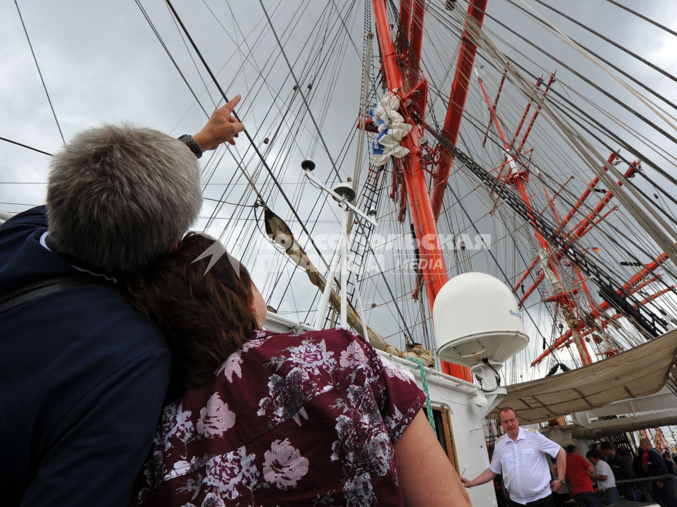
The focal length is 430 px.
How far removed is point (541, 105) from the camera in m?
3.06

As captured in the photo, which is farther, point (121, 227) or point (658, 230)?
point (658, 230)

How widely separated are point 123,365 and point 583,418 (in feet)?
48.3

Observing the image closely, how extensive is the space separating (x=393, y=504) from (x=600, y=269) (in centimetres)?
580

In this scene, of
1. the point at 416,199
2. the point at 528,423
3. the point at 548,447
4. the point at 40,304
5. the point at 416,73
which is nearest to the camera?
the point at 40,304

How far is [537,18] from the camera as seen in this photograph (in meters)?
3.46

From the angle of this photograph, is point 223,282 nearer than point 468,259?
Yes

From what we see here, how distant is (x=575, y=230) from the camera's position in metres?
18.4

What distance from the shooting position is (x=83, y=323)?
56 centimetres

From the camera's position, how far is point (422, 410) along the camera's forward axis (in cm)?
63

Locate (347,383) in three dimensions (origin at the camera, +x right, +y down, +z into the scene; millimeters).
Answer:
(12, 179, 588)

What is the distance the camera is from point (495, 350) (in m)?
4.18

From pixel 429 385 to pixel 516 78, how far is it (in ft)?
9.11

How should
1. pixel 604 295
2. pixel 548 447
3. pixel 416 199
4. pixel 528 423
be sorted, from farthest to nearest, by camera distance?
pixel 416 199, pixel 528 423, pixel 604 295, pixel 548 447

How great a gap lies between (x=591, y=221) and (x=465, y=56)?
21.5ft

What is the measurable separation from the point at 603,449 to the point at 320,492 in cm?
893

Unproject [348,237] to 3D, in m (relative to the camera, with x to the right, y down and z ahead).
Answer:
(0.09, -0.14, 3.77)

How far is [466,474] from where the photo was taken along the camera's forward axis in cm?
419

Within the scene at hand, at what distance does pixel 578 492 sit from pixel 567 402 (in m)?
1.21

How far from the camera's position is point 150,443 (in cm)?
54

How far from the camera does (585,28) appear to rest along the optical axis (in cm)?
330

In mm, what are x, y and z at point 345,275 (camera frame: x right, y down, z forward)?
(53, 168, 3199)
